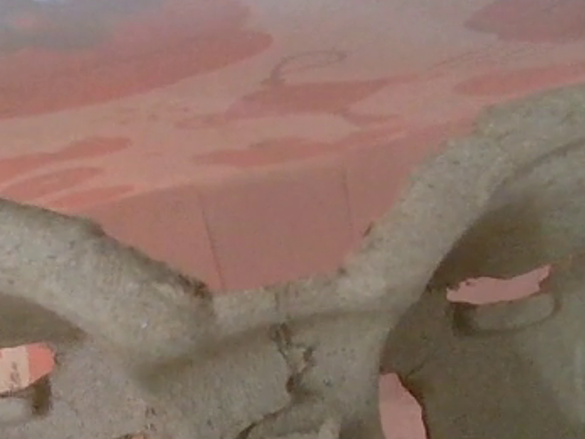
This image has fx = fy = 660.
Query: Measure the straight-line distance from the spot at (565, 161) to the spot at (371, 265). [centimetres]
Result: around 2.9 cm
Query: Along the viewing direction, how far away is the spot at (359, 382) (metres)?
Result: around 0.072 m
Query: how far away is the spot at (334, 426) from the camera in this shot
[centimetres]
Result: around 6.9 cm
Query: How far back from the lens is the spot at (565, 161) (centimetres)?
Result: around 8.1 cm
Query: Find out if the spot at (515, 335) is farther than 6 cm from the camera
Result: yep
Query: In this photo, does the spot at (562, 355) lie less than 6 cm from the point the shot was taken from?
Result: nope
